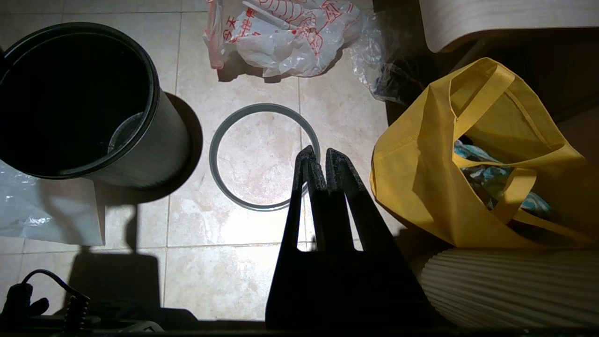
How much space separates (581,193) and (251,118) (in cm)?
64.8

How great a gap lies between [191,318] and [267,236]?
0.236m

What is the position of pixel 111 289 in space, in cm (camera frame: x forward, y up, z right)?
(65.3, -26.6, -41.1)

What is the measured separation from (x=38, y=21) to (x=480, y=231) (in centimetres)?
116.8

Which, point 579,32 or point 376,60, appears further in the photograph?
point 376,60

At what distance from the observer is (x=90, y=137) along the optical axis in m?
0.648

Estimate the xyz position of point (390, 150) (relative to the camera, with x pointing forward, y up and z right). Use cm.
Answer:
(64.8, 3.7, 19.6)

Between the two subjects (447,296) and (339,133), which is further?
(339,133)

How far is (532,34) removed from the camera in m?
0.341

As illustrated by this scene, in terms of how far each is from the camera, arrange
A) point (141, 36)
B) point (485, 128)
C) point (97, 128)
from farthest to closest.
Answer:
point (141, 36)
point (97, 128)
point (485, 128)

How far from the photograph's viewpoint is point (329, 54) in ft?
2.573

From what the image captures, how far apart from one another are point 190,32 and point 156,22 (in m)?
0.104

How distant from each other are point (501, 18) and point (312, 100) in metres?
0.515

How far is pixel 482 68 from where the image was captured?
1.213 feet

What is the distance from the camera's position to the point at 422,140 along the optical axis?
0.528m

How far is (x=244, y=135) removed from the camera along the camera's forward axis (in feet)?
2.494

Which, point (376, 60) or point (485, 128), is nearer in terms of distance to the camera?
point (485, 128)

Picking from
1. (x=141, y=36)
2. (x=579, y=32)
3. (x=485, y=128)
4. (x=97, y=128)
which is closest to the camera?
(x=579, y=32)

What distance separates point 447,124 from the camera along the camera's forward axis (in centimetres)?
41.1

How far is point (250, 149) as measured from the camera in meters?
0.751

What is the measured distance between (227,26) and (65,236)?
1.965ft

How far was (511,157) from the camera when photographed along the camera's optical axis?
1.522 ft

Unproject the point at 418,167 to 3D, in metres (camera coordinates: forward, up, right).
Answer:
(0.579, 0.001, 0.229)
